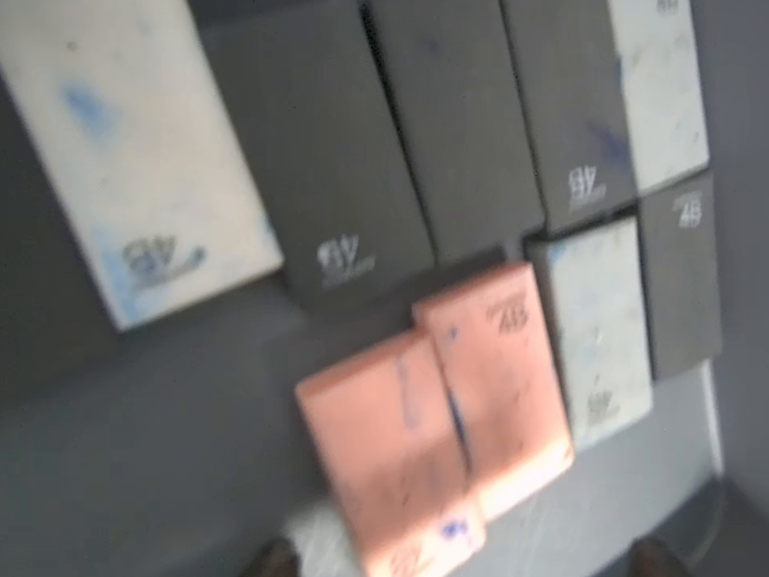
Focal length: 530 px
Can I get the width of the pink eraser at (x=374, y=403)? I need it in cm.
2.5
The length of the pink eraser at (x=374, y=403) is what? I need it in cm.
4.5
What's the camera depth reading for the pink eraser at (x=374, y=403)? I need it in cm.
9.3
